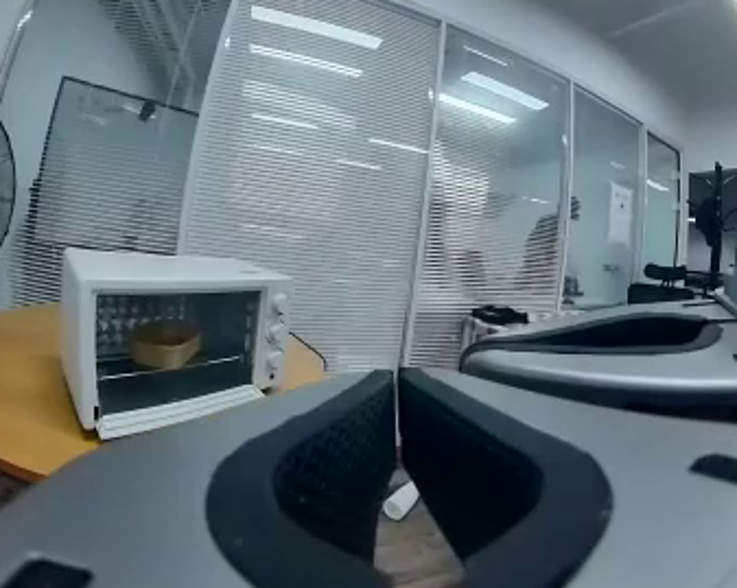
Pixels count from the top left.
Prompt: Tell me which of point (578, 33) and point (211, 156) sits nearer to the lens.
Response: Point (211, 156)

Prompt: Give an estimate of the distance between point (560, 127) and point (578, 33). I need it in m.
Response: 0.87 meters

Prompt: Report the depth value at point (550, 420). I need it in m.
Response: 0.07 meters

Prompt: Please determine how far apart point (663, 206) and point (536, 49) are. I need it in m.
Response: 2.04 meters

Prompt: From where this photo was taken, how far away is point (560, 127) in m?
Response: 1.76 meters

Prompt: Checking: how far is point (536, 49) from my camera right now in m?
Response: 1.57 meters

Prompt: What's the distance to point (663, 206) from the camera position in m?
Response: 2.36 meters

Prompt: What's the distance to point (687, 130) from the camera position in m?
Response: 2.36 meters

